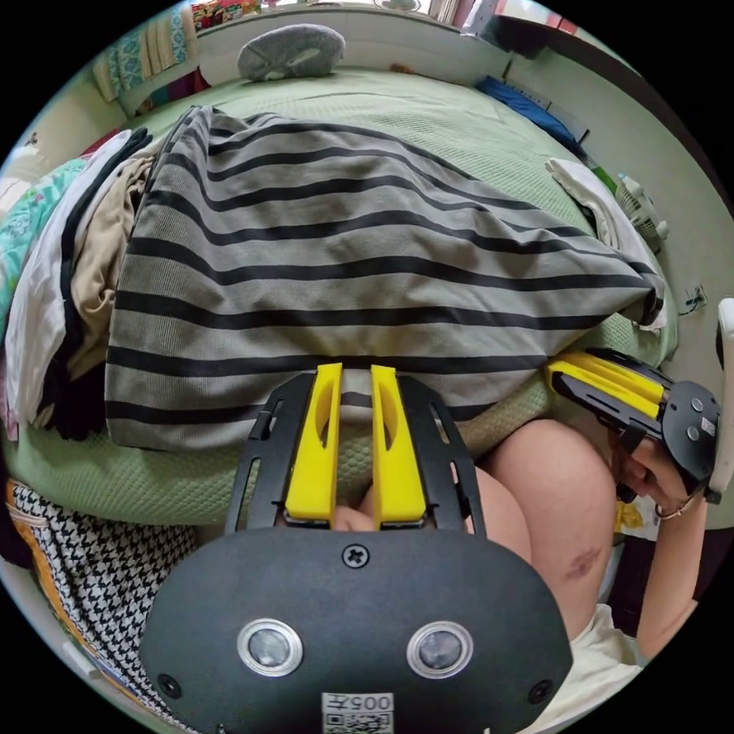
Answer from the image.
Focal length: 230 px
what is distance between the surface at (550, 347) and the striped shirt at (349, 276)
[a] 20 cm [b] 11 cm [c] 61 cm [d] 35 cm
[a]
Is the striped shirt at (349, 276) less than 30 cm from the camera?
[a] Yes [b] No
[a]
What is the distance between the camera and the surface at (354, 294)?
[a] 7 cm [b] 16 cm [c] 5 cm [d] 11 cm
[b]
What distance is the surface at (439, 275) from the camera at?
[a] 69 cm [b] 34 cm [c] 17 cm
[c]
